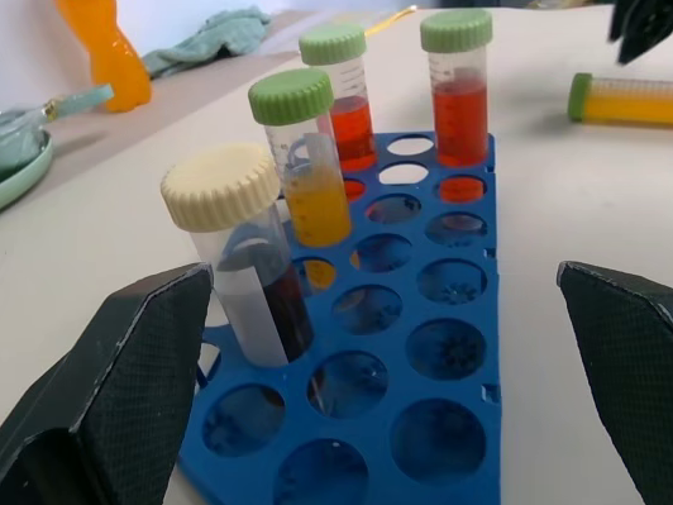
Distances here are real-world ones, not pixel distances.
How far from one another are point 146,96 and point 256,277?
21.04 inches

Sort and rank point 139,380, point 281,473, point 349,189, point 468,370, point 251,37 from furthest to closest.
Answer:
1. point 251,37
2. point 349,189
3. point 468,370
4. point 281,473
5. point 139,380

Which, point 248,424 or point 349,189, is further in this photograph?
point 349,189

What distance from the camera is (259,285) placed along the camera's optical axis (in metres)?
0.156

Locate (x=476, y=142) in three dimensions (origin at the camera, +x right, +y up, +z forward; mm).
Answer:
(74, 59, 264)

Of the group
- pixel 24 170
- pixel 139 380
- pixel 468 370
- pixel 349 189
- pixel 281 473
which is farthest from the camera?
pixel 24 170

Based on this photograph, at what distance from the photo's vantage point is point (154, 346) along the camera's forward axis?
7.5cm

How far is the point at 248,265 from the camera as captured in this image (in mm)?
152

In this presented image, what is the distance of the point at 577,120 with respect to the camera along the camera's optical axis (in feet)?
1.242

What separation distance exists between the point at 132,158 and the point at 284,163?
1.055 feet

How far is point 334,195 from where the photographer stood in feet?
0.730

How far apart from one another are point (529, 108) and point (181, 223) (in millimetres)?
354

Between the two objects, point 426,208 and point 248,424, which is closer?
point 248,424

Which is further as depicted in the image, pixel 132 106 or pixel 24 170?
pixel 132 106

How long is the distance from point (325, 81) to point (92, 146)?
0.415 m

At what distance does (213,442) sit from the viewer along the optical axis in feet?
0.526

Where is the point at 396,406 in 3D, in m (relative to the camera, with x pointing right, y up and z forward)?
(0.018, -0.047, 0.153)

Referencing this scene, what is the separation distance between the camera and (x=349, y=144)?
0.278 metres

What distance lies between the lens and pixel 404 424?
15.3 centimetres

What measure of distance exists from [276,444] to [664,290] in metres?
0.113

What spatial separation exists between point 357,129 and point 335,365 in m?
0.146

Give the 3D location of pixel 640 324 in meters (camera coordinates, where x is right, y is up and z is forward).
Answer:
(0.046, -0.011, 0.075)

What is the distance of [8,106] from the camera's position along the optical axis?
1.887ft
